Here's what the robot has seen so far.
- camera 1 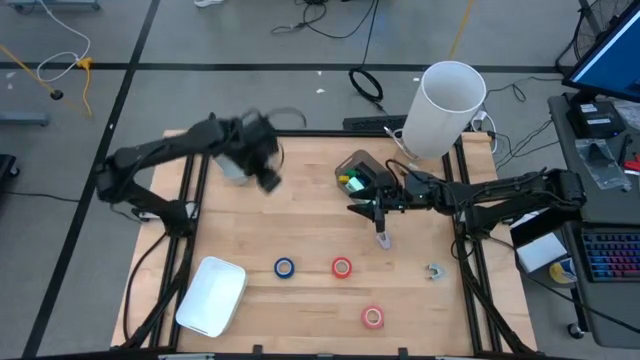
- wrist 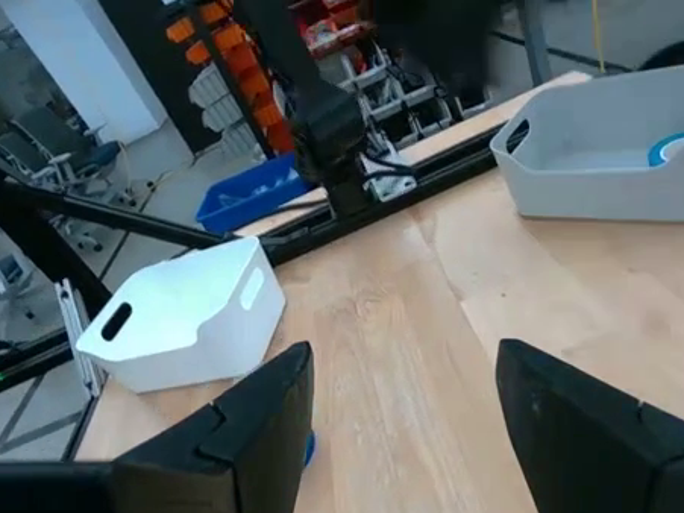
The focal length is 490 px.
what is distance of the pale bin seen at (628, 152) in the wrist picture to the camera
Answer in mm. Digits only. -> 511
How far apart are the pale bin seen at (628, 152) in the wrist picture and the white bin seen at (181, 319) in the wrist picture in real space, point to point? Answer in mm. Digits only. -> 533
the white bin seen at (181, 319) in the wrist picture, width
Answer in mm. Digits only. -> 218
